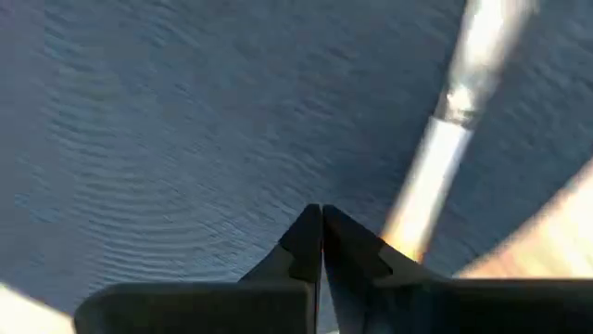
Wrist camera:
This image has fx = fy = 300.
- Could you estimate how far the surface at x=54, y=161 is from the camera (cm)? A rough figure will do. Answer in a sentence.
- The surface at x=54, y=161 sits about 15 centimeters away.
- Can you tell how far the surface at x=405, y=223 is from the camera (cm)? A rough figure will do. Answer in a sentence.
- It's about 11 centimeters away.
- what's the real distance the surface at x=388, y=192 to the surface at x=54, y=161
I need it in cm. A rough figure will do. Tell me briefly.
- Approximately 16 centimeters.
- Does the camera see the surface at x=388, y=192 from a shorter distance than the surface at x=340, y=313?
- No
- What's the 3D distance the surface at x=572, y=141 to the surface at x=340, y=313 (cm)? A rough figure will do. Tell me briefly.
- Around 9 centimeters, point to point.
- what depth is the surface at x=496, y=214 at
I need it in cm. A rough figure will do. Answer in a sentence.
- It's roughly 11 centimeters from the lens.
